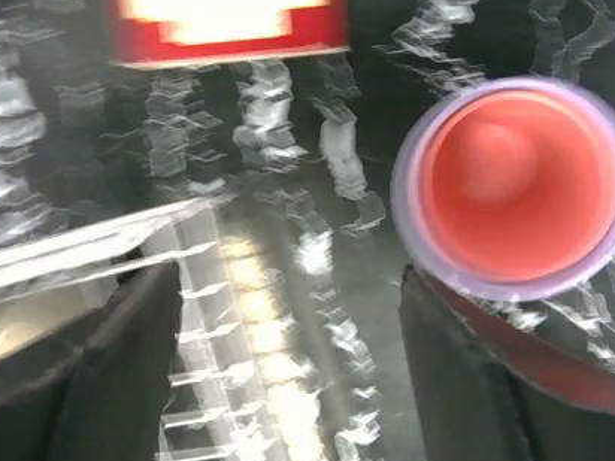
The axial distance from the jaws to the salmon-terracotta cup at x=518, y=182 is 150 millimetres.
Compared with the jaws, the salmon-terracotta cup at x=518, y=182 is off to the right.
